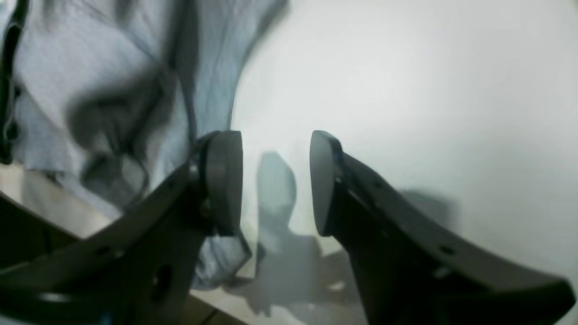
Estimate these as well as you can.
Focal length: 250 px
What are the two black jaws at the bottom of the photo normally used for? Gripping and picking things up
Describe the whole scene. A black two-fingered gripper reaches in from the bottom of the view over a smooth, pale surface. A crumpled piece of grey fabric lies along the left side, with something dark at the far left edge. The right side of the surface is mostly bare, apart from soft shadows and reflections.
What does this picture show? It shows an open black gripper above a pale surface, next to a rumpled grey cloth.
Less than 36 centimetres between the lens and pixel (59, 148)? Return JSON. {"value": true}
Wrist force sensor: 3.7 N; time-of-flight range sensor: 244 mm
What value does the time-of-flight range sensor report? 244 mm
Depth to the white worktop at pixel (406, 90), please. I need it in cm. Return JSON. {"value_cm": 12.3}
